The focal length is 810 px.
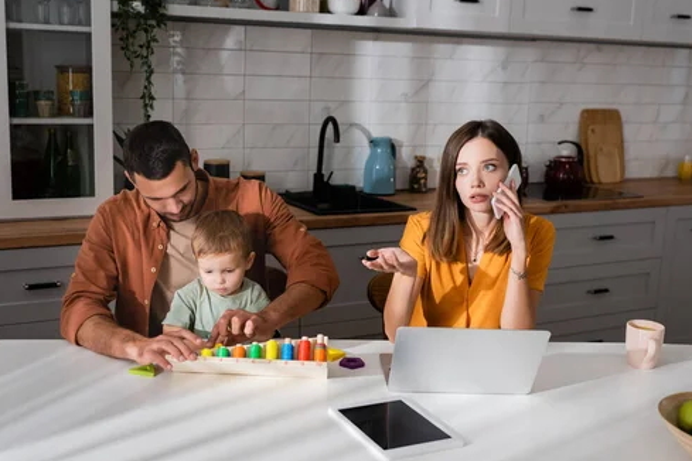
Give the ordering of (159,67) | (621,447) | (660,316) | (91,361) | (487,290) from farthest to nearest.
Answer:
(660,316)
(159,67)
(487,290)
(91,361)
(621,447)

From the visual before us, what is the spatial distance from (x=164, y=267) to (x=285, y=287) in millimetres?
356

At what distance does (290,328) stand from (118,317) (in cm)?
111

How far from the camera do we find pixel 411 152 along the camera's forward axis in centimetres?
385

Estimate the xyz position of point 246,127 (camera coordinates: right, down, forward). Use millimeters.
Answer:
(-421, -436, 3449)

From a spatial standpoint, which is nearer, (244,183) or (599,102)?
(244,183)

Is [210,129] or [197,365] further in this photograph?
[210,129]

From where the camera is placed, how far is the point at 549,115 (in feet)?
13.8

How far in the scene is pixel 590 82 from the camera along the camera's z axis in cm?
429

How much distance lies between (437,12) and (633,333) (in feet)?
6.63

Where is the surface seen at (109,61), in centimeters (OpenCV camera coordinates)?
(-82, -59, 282)

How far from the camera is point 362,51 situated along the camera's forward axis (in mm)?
3639

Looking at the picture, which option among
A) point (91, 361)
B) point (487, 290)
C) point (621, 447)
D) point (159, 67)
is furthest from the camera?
point (159, 67)

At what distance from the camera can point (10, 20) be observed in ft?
8.75

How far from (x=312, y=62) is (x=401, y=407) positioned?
2.33m

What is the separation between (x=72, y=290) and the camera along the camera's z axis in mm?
1825

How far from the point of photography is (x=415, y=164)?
3841mm

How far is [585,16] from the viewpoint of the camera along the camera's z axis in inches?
148

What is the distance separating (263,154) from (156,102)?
52cm

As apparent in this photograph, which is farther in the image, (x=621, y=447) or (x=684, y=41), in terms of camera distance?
(x=684, y=41)

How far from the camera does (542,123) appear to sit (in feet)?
13.7

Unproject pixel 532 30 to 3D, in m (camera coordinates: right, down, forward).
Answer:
(0.83, -0.89, 3.62)

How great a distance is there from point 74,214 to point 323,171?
120cm
